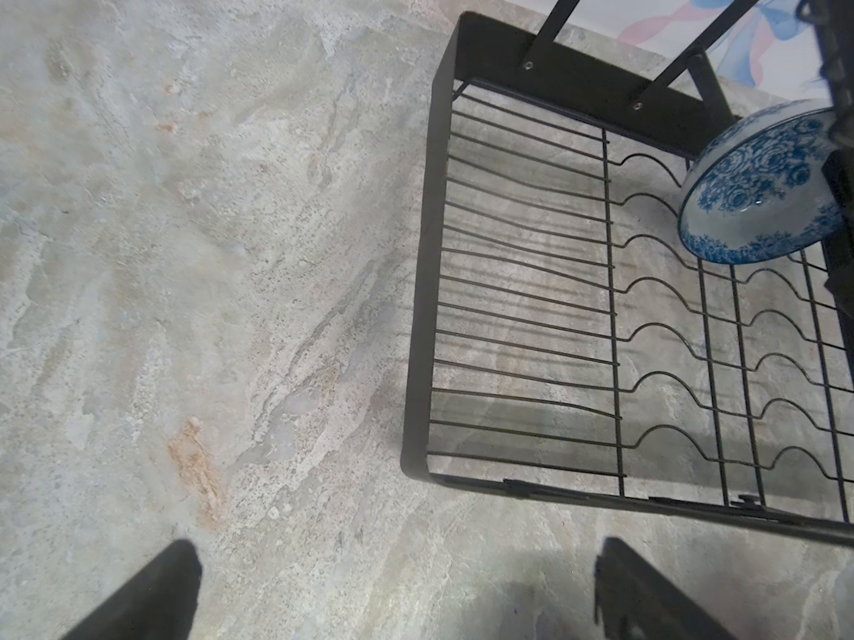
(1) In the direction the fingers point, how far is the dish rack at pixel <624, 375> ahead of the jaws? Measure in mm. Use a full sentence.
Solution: Counting only the direction the gripper points, the dish rack at pixel <624, 375> is ahead of the jaw tips by 206 millimetres.
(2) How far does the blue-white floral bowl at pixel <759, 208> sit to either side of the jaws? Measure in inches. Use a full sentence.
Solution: The side-to-side move that centers the gripper on the blue-white floral bowl at pixel <759, 208> is 10.4 inches right.
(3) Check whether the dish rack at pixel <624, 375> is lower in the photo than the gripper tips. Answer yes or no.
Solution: No.
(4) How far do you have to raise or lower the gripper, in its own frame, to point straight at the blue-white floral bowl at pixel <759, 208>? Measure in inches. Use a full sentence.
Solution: For the arm to point straight at the blue-white floral bowl at pixel <759, 208>, its up/down shift in the gripper's frame is 1.0 inches up.
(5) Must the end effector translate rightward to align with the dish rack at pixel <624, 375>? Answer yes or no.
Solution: yes
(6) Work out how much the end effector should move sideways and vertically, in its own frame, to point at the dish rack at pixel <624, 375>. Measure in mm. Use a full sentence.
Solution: In gripper coordinates, pointing the fingers straight at the dish rack at pixel <624, 375> calls for a shift of 181 millimetres right and 89 millimetres down.
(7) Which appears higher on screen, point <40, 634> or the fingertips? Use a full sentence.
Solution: In the picture, the fingertips appear higher than point <40, 634>.
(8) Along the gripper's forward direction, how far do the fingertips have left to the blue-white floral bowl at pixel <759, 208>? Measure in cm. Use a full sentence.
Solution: To be level with the blue-white floral bowl at pixel <759, 208>, the gripper must still advance 23.4 centimetres.
